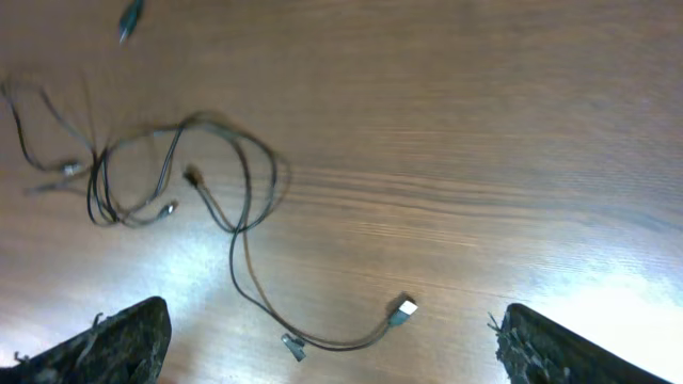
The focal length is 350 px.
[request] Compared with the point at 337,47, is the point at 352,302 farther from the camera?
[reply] Yep
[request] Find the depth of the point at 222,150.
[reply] It's 0.368 m away.
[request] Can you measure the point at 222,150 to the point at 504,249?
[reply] Straight line: 0.289 m.
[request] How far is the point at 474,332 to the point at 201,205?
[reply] approx 0.314 m
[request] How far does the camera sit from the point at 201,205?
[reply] 0.395 m from the camera.
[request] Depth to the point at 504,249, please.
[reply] Its depth is about 0.291 m.
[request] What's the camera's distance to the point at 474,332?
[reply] It's about 0.317 m away.
